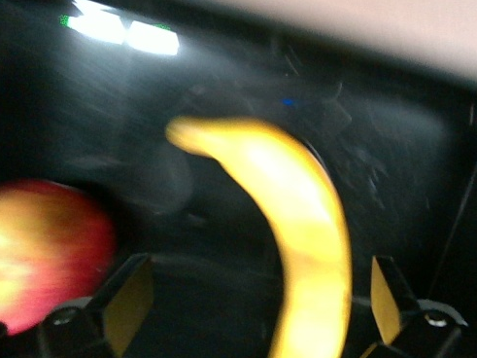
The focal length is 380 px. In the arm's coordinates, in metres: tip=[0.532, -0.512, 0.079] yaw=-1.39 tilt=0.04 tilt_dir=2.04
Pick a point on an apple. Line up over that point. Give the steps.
Apple: at (30, 248)
Where the gripper would land: (273, 223)
Error right in the picture: about -0.109 m
Error up in the picture: about 0.010 m, ignoring height (the point only appears below the landing spot because of the viewpoint)
Picture right, in the arm's axes = (cos(yaw), sin(yaw)) = (cos(-1.39), sin(-1.39)) = (0.180, -0.984)
Picture up, in the arm's axes = (-sin(yaw), cos(yaw)) = (0.984, 0.180)
Move = error right * picture right + error up * picture up = -0.109 * (0.180, -0.984) + 0.010 * (0.984, 0.180) = (-0.010, 0.109) m
Target = tip + move = (0.532, -0.512) + (-0.010, 0.109) = (0.522, -0.403) m
Distance to move = sqrt((-0.010)^2 + 0.109^2) = 0.109 m
Lined up before the move (within 0.02 m)? 0.109 >= 0.02, so no
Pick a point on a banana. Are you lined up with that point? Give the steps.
Banana: at (302, 229)
Where the gripper would land: (273, 223)
Error right in the picture: about 0.018 m
Error up in the picture: about 0.009 m
Picture right, in the arm's axes = (cos(yaw), sin(yaw)) = (cos(-1.39), sin(-1.39)) = (0.180, -0.984)
Picture up, in the arm's axes = (-sin(yaw), cos(yaw)) = (0.984, 0.180)
Move = error right * picture right + error up * picture up = 0.018 * (0.180, -0.984) + 0.009 * (0.984, 0.180) = (0.012, -0.016) m
Target = tip + move = (0.532, -0.512) + (0.012, -0.016) = (0.544, -0.528) m
Distance to move = sqrt(0.012^2 + (-0.016)^2) = 0.02000 m
Lined up (within 0.02 m)? 0.02000 >= 0.02, so no
